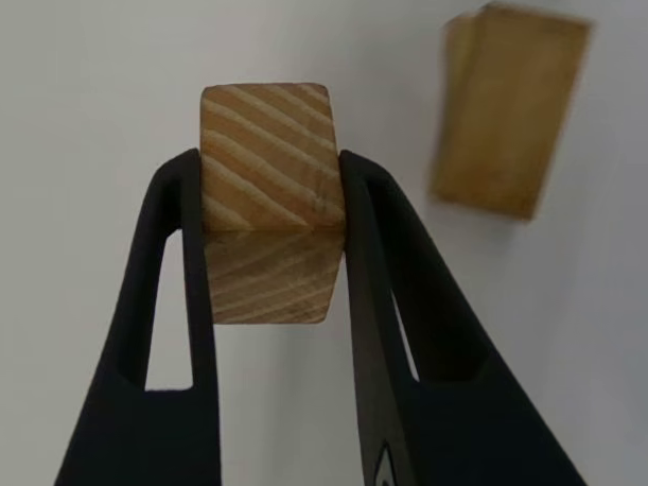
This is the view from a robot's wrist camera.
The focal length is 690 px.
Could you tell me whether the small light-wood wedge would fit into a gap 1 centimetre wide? No
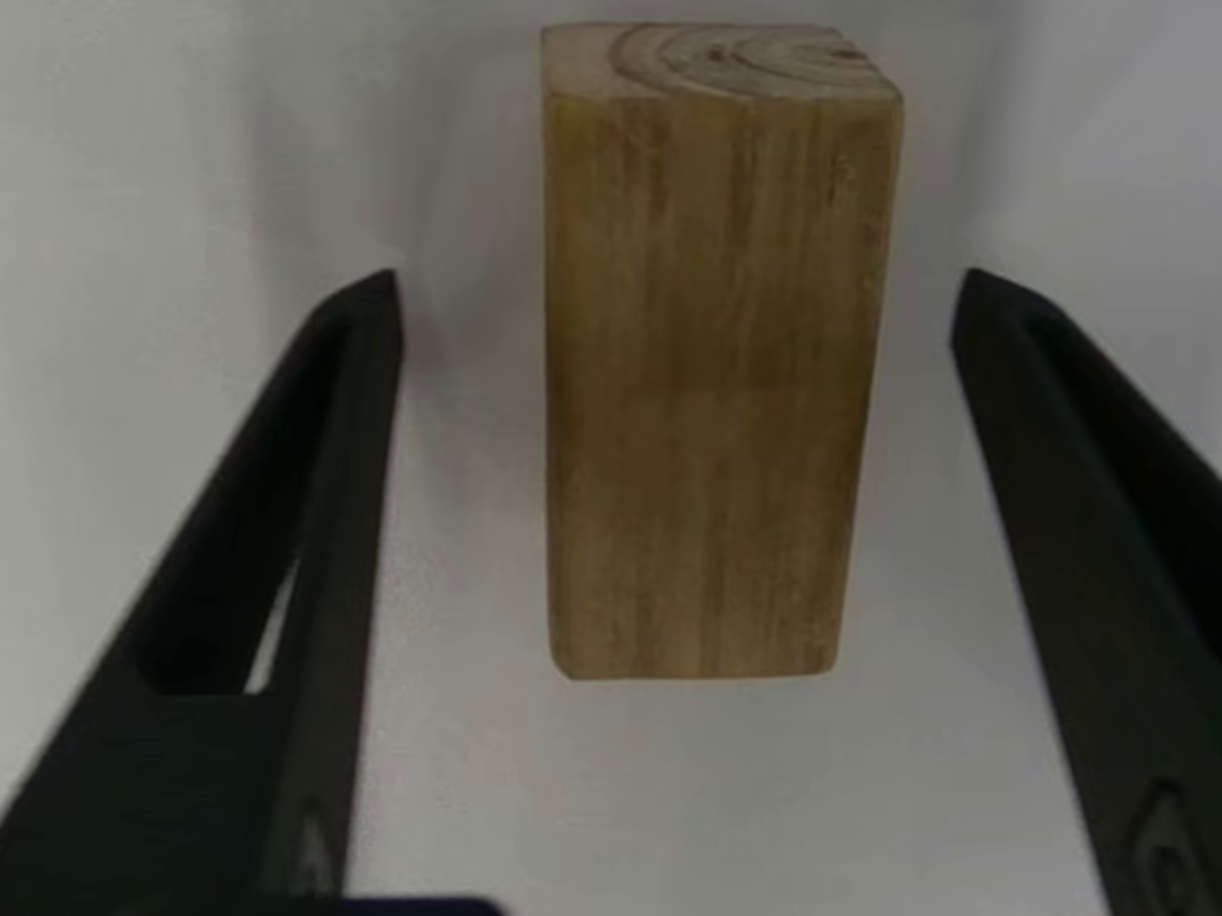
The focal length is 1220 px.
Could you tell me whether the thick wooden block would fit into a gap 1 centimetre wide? No
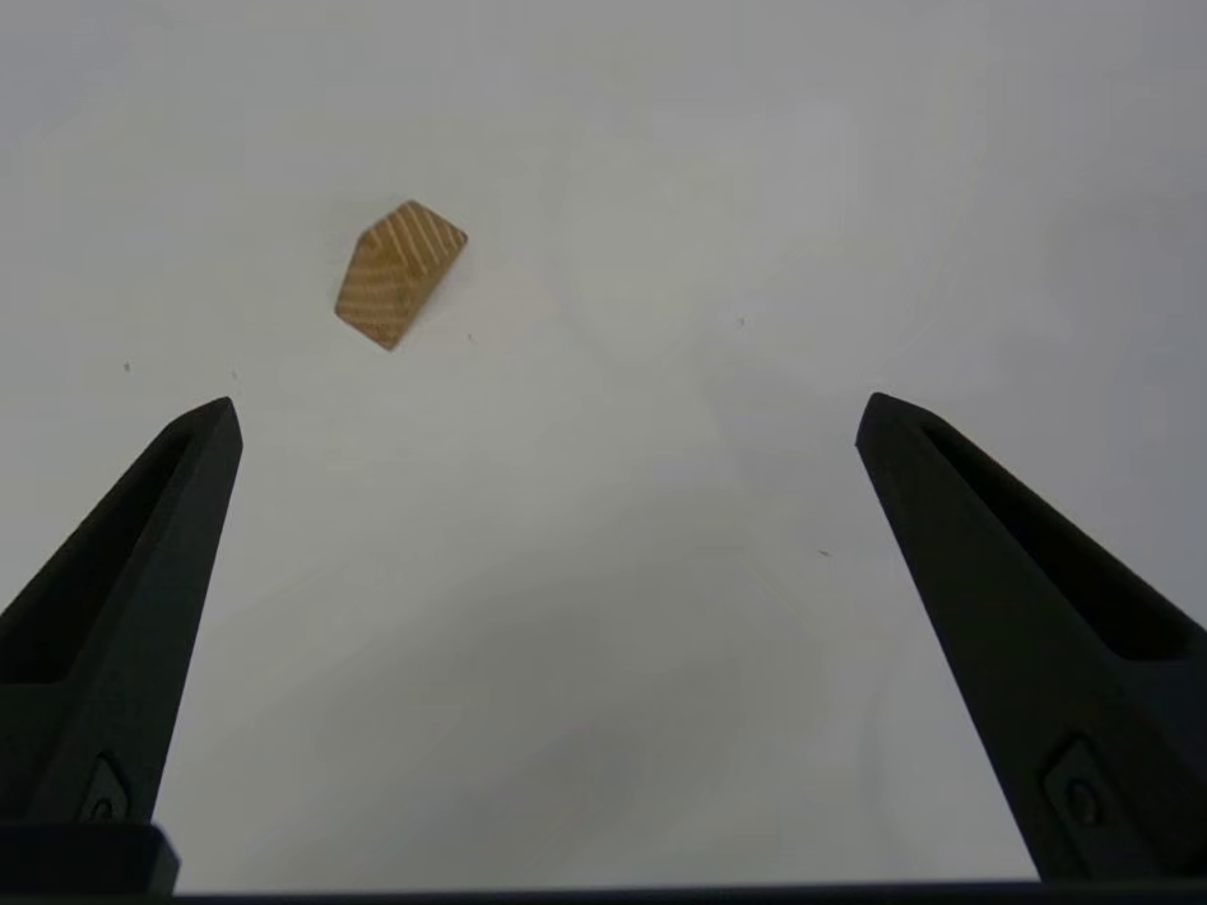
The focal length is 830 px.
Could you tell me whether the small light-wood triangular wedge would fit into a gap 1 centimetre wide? No
